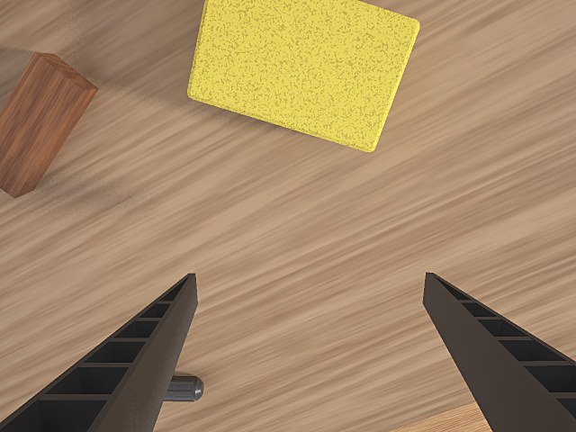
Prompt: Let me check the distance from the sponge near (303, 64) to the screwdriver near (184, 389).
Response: 22.3cm

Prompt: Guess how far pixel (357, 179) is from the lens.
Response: 23.5cm

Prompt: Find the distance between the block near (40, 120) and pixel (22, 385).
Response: 20.5cm

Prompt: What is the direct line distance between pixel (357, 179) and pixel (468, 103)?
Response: 7.2cm

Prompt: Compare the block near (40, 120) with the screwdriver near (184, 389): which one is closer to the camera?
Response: the block

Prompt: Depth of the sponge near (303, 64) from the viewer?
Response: 18.0cm

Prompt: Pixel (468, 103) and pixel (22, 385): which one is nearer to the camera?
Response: pixel (468, 103)

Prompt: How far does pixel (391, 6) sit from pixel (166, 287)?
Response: 21.2cm

